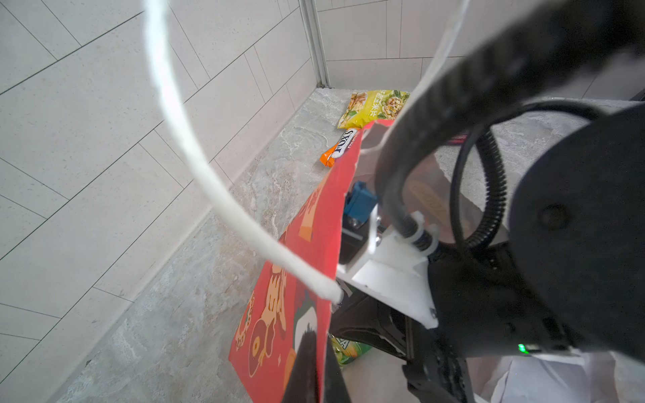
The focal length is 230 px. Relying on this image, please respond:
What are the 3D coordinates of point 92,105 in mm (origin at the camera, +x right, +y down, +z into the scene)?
(-361, -166, 369)

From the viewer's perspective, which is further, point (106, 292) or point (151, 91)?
point (106, 292)

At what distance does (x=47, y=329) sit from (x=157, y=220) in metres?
0.25

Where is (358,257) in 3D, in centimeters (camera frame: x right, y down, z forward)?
(2.7, 2.5, 13.2)

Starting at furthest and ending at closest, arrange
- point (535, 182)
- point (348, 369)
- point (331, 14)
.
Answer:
point (331, 14), point (348, 369), point (535, 182)

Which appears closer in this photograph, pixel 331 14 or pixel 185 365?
pixel 185 365

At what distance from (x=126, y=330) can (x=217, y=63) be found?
54.1 cm

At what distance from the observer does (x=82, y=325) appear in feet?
1.47

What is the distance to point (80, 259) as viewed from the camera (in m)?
0.42

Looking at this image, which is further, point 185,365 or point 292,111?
point 292,111

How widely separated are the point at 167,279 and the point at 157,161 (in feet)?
0.76

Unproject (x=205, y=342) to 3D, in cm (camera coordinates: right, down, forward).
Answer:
(-17.6, 19.8, 37.0)

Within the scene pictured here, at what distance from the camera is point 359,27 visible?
655 mm

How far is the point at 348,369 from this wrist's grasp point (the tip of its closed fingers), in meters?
0.26

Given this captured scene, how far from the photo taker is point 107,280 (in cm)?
46.1

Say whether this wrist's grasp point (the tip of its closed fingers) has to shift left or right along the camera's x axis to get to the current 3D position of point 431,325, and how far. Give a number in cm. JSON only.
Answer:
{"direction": "right", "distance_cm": 7.6}

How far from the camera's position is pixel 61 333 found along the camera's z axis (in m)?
0.43

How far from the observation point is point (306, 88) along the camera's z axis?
738 millimetres

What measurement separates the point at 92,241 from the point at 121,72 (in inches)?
11.42

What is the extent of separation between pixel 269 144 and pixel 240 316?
1.421 ft

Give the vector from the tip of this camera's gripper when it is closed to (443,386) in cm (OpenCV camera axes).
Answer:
(7.7, 4.3, 3.6)

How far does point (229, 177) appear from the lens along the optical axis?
0.62 metres

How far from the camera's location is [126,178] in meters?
0.43

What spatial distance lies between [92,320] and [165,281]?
16.6 cm

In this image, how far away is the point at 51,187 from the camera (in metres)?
0.36

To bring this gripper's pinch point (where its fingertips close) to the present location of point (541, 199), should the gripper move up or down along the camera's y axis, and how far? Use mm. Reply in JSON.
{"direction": "up", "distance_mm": 55}

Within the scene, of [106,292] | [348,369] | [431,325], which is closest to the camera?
[431,325]
